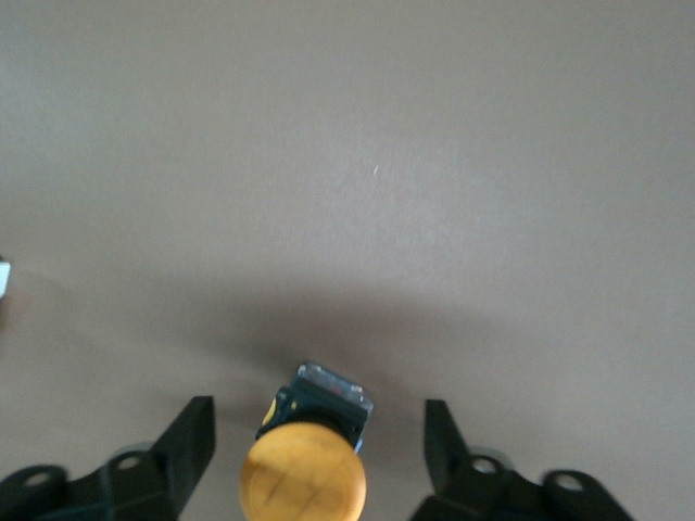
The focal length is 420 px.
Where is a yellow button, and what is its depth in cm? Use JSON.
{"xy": [302, 474], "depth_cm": 12.3}
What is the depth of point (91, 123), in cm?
20.4
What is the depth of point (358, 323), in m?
0.202
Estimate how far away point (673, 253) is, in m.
0.198
